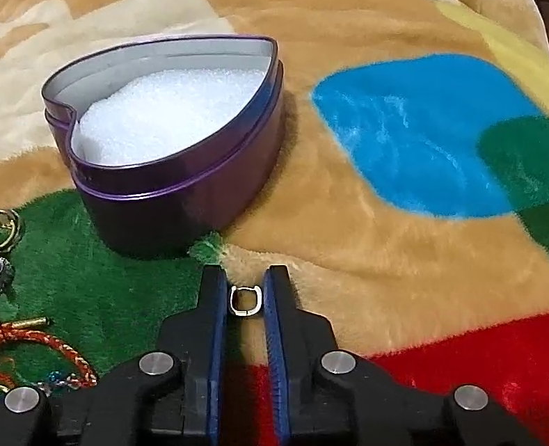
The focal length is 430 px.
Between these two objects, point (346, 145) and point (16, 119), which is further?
point (16, 119)

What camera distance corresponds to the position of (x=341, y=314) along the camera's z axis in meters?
0.117

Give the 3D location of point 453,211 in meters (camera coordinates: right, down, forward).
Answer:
(0.061, -0.003, 0.137)

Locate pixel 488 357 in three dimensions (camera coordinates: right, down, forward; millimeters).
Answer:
(58, 38, 103)

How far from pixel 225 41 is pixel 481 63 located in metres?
0.131

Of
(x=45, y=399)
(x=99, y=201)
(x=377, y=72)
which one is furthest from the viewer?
(x=377, y=72)

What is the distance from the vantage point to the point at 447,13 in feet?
0.736

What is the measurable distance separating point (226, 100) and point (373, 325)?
0.100m

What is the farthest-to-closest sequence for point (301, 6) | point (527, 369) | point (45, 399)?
point (301, 6)
point (527, 369)
point (45, 399)

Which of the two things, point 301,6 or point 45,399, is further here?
point 301,6

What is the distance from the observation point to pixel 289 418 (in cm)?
7.3

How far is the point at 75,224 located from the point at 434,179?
0.134 m

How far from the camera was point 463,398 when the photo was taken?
0.072 m

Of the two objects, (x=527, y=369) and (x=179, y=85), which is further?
(x=179, y=85)

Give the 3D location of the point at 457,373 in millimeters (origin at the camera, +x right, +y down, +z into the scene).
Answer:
(48, 40, 101)

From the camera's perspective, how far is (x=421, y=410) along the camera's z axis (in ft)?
0.240

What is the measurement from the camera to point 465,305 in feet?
0.372

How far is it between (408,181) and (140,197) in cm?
9.2

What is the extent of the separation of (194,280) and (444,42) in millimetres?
175

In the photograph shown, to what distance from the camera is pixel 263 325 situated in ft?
0.394

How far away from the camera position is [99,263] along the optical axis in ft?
0.455

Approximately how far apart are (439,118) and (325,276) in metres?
0.091

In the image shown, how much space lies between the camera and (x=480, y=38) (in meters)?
0.202
